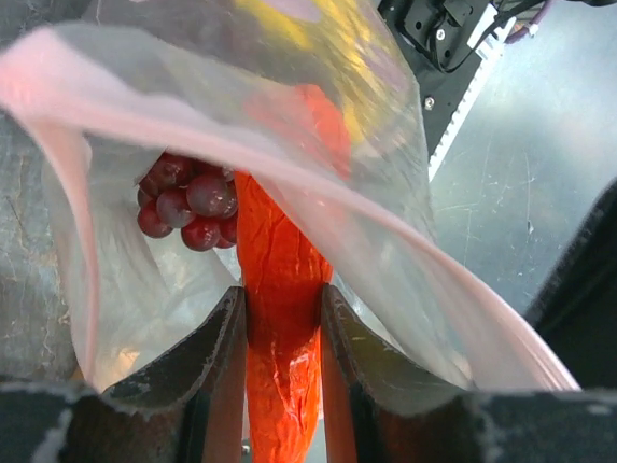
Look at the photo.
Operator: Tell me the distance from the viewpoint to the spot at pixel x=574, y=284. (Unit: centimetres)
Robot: 10.4 cm
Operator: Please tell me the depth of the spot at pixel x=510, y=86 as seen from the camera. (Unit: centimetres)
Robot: 45.5 cm
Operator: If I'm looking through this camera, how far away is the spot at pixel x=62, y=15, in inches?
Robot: 10.1 in
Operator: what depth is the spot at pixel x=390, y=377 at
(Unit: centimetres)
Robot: 7.6 cm
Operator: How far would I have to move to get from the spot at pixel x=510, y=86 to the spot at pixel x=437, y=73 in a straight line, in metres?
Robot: 0.099 m
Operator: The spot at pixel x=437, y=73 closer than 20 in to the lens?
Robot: Yes
